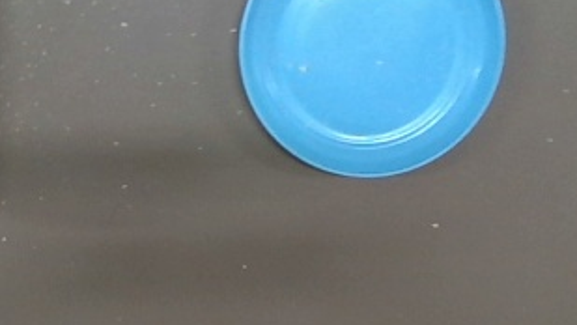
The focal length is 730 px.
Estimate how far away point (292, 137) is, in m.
0.56
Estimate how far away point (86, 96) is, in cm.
56.6
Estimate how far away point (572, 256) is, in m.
0.60
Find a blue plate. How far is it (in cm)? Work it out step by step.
Position in the image: (370, 28)
Opposite edges: (239, 44), (503, 44)
Apparent span = 503 - 239 = 264 px
Physical span ≈ 19.9 cm
Distance from the camera = focal length × physical span / apparent span = 730 × 19.9 / 264 = 55.0 cm
